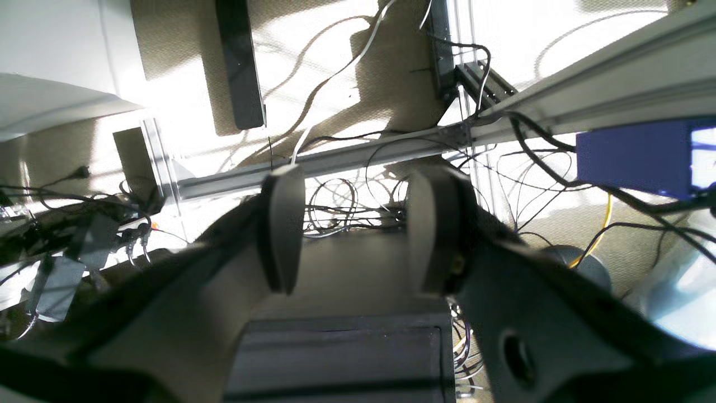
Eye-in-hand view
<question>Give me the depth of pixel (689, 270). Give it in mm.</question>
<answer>707 mm</answer>
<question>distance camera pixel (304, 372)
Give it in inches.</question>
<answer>14.9 in</answer>
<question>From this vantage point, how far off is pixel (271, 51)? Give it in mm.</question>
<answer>716 mm</answer>
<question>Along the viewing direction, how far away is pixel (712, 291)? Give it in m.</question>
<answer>0.646 m</answer>
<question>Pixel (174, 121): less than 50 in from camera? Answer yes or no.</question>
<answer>Yes</answer>
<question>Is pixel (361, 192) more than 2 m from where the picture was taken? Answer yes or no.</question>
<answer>No</answer>
